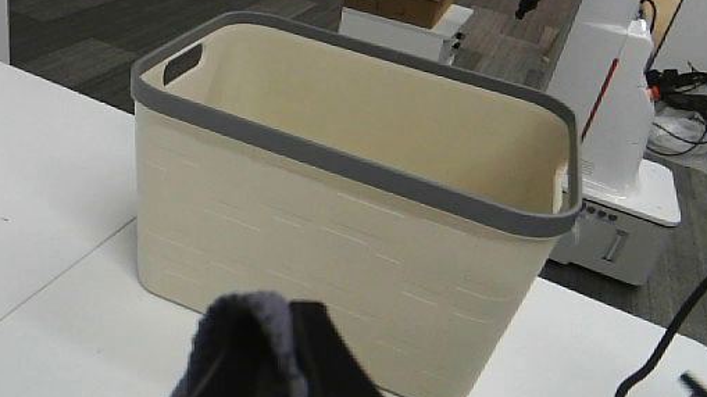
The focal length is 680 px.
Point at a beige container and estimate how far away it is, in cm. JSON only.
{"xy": [317, 164], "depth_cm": 48.9}
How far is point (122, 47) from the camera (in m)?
2.890
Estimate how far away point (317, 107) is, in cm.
73.2
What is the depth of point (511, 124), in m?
0.670
